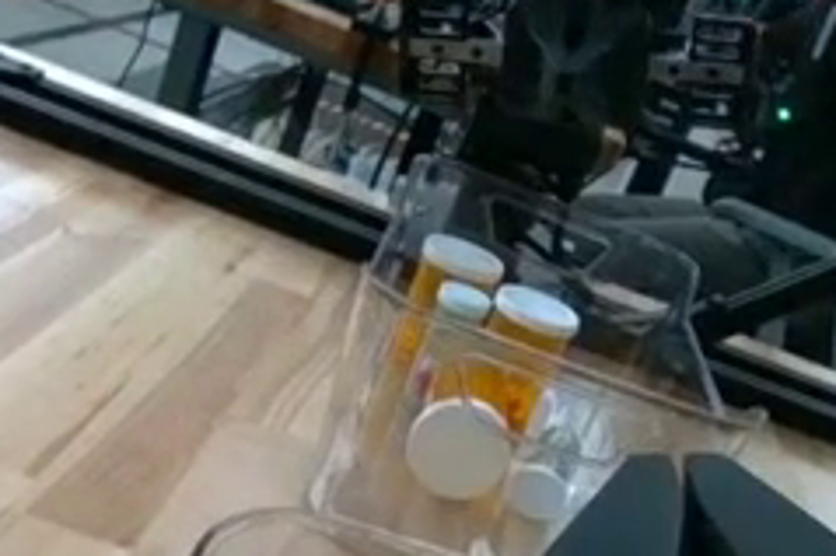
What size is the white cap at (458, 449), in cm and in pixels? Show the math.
Real span ≈ 4.7 cm
Opposite edges: (407, 449), (512, 449)
Span in pixels = 512 - 407 = 105 px
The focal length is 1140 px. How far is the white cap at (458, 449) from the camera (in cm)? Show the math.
Distance = focal length · real span / span in pixels = 1140 · 4.7 / 105 = 51.0 cm
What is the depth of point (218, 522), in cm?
43.0
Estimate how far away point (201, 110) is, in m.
2.018
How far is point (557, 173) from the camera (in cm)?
69.0
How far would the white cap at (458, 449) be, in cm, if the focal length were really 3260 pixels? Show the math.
Distance = focal length · real span / span in pixels = 3260 · 4.7 / 105 = 145.9 cm
